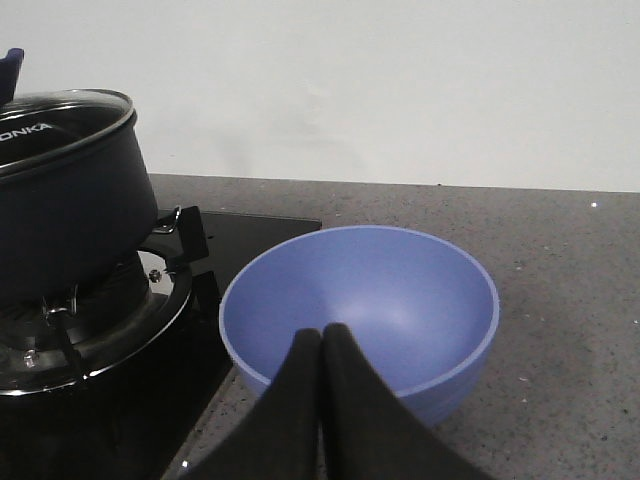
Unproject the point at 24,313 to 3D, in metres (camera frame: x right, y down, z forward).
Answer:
(-0.196, 0.055, 0.324)

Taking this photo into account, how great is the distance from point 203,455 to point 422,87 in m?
0.385

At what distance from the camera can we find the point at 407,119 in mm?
514

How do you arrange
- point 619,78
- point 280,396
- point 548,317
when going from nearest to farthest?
1. point 280,396
2. point 548,317
3. point 619,78

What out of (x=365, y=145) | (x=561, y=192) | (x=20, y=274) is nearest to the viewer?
(x=20, y=274)

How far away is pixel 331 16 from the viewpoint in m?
0.487

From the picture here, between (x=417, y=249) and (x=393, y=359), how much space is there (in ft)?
0.232

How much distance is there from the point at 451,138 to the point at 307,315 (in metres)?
0.278

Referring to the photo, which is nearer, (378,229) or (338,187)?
(378,229)

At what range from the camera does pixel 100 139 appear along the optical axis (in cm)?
29.2

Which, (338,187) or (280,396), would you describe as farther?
(338,187)

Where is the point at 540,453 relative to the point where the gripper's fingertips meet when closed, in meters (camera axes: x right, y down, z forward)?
(0.111, 0.083, 0.137)

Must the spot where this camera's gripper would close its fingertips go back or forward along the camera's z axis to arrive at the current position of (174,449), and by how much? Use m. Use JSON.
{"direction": "forward", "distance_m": 0.159}

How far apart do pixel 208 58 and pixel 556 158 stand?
0.383 metres

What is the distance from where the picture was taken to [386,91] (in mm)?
506

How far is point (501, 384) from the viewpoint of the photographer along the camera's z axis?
0.294 metres

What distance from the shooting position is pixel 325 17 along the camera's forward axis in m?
0.489

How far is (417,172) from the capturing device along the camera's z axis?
1.772 ft

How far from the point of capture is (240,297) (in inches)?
11.50

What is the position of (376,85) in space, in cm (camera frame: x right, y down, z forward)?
(5.4, -14.9, 50.7)

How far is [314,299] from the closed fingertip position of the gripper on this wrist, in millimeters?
213

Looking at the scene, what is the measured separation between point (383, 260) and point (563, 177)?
274mm

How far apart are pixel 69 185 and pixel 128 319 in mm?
119

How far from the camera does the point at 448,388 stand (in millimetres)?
213

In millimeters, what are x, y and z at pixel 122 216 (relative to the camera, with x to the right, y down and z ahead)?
(-131, -9, 320)

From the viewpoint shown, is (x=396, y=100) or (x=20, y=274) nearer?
(x=20, y=274)

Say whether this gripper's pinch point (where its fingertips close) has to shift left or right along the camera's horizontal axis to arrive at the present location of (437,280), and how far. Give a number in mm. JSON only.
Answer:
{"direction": "right", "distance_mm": 70}
